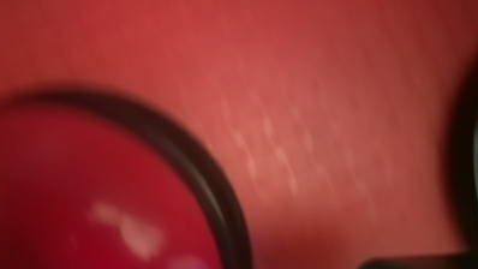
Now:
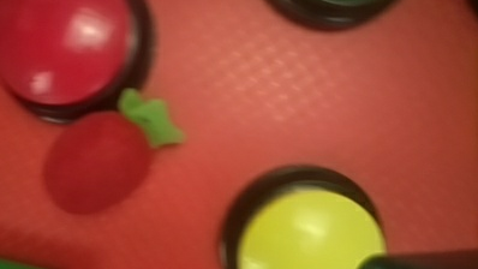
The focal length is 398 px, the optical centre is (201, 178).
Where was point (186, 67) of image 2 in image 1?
out of view
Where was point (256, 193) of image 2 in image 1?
out of view
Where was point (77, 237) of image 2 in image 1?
out of view
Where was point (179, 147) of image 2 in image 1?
out of view
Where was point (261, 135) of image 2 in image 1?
out of view
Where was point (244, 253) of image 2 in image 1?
out of view
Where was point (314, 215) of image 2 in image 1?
out of view
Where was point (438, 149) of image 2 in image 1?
out of view
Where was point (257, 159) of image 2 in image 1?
out of view
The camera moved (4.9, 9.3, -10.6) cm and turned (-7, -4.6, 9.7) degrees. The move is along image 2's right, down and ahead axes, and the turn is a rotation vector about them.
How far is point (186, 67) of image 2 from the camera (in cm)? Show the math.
Same point in image 1: out of view, so can't triangulate
Depth ~ 20.8 cm
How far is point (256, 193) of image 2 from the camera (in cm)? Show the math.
Same point in image 1: out of view, so can't triangulate
Depth ~ 20.1 cm
